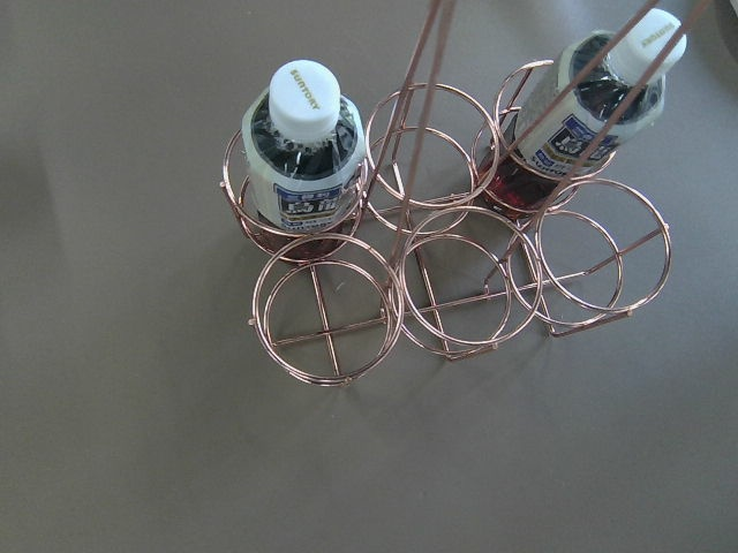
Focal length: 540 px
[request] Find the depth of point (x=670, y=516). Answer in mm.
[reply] Roughly 407 millimetres from the viewpoint.
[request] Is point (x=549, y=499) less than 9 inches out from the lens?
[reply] no
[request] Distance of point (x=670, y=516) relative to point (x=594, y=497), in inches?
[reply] The distance is about 2.4 inches.
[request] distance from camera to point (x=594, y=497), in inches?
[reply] Roughly 16.0 inches from the viewpoint.
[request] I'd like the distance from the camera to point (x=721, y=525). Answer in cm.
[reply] Roughly 40.9 centimetres from the viewpoint.
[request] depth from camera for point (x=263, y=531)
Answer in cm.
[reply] 38.1 centimetres from the camera.
